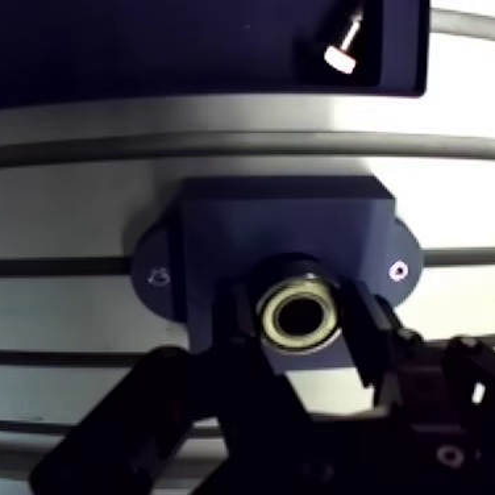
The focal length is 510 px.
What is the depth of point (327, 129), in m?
0.180
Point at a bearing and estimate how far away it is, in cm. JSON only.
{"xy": [300, 316], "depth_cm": 17.8}
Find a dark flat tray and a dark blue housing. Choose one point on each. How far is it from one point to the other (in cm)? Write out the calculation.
Dark flat tray: at (117, 54), depth ≈ 16.2 cm
Dark blue housing: at (274, 231), depth ≈ 17.3 cm
Offset in the image plane ≈ 8.1 cm
Depth offset = 17.3 - 16.2 = 1.1 cm
Distance = √(offset in the image plane² + depth offset²) = √(8.1² + 1.1²) = 8.2 cm
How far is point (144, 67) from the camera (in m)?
0.164
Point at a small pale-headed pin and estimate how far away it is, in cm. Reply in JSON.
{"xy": [345, 42], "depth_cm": 14.8}
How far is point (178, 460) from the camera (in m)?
0.265
